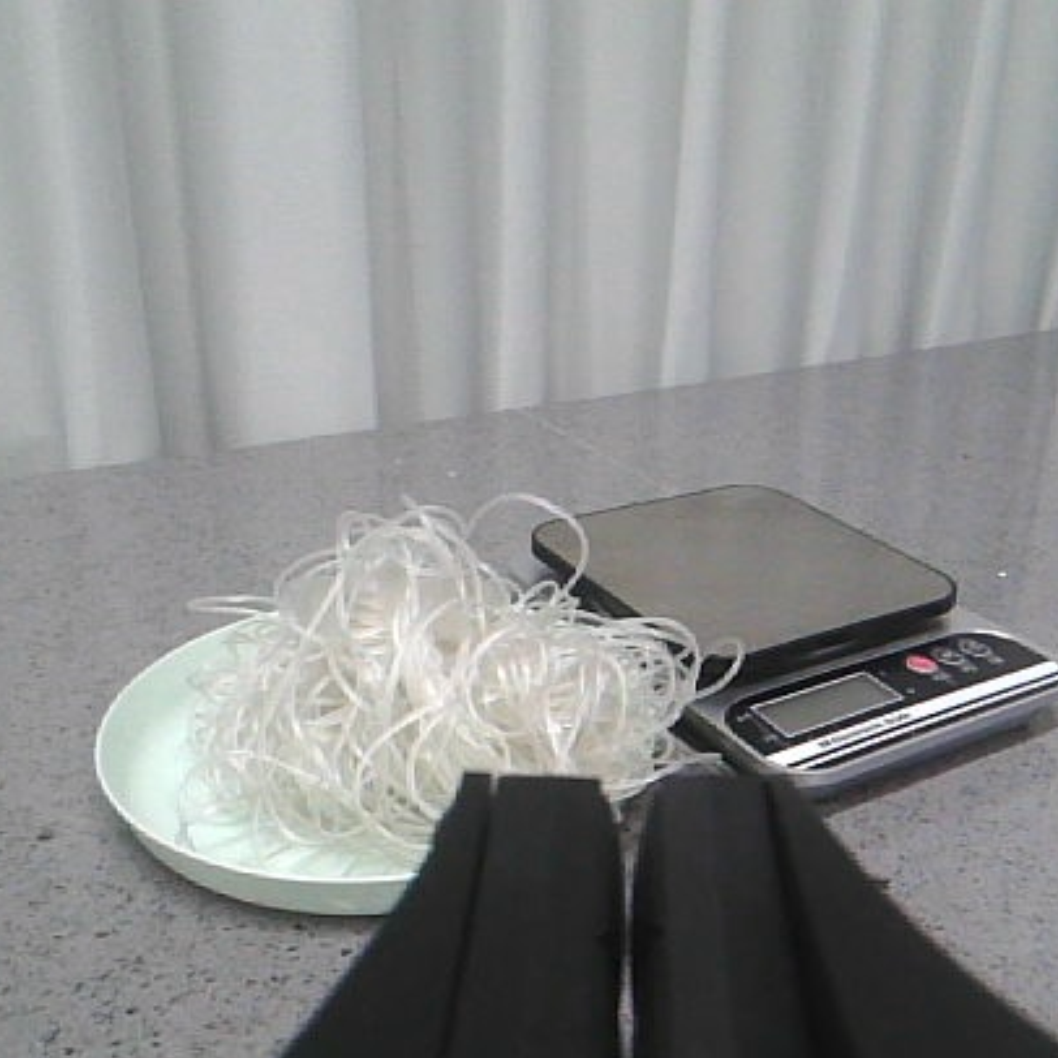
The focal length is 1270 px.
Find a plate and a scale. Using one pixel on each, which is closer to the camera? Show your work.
Plate: pixel (144, 759), depth ~ 42.6 cm
Scale: pixel (869, 676), depth ~ 47.0 cm
Depths: 42.6 < 47.0
Answer: plate
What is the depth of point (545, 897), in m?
0.094
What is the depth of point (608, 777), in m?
0.385
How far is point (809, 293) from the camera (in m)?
0.988
